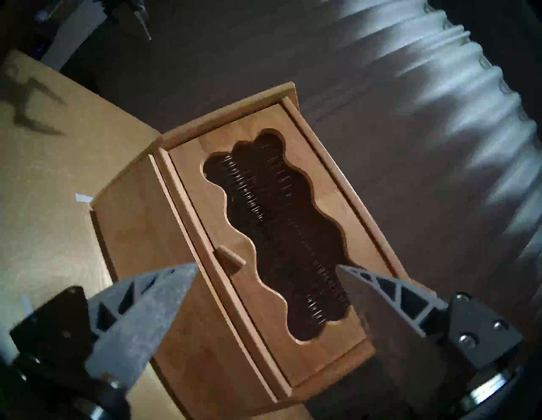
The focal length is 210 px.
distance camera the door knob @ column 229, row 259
Maybe 10.3in.

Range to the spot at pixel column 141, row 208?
About 10.8in.

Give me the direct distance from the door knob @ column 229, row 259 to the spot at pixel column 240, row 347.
~4.1in

